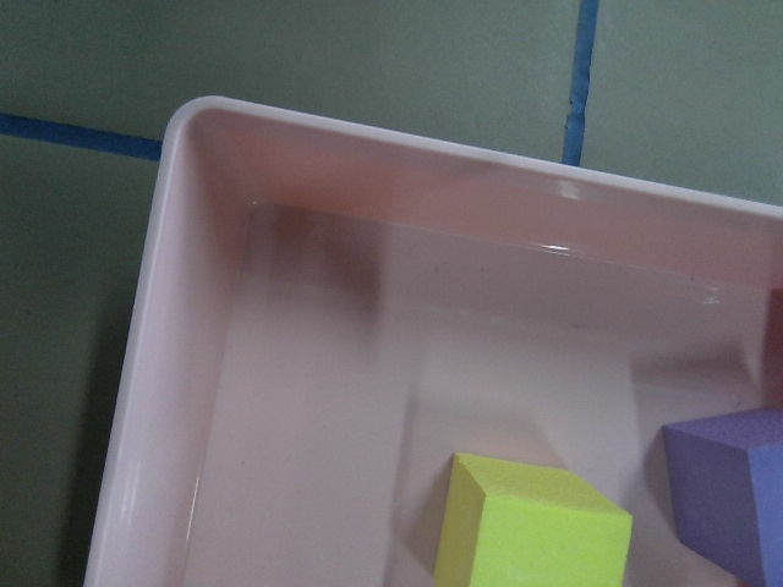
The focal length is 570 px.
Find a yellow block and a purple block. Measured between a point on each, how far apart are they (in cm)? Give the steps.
Yellow block: at (531, 532), depth: about 22.4 cm
Purple block: at (728, 489), depth: about 25.2 cm
Offset in the image plane: about 9.5 cm
Depth offset = 25.2 - 22.4 = 2.8 cm
Distance = sqrt(offset in the image plane^2 + depth offset^2) = sqrt(9.5^2 + 2.8^2) = 9.9 cm
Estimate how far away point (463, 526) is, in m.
0.245
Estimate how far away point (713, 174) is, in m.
0.306
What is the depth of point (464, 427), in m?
0.285
